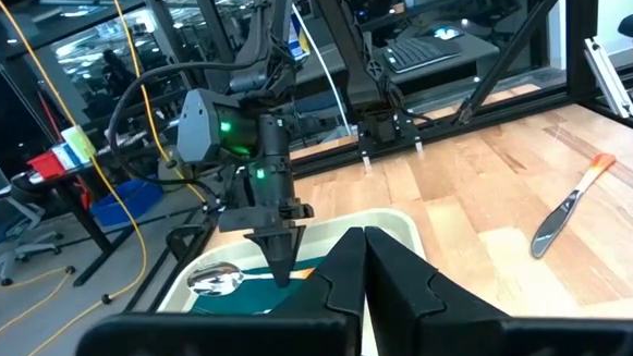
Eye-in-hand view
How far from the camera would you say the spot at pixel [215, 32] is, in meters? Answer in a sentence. The depth of the spot at pixel [215, 32] is 1.079 m.
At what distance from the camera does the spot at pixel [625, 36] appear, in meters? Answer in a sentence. From the viewpoint of this photo, the spot at pixel [625, 36] is 2.440 m away.
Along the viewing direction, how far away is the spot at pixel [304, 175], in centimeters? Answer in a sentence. The estimated depth of the spot at pixel [304, 175] from the camera is 76.9 cm.
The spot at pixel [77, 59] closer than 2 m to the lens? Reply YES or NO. NO.
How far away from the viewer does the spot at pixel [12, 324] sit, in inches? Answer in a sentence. Measured from the camera, the spot at pixel [12, 324] is 96.3 in away.
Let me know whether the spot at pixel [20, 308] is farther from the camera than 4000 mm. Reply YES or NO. NO.
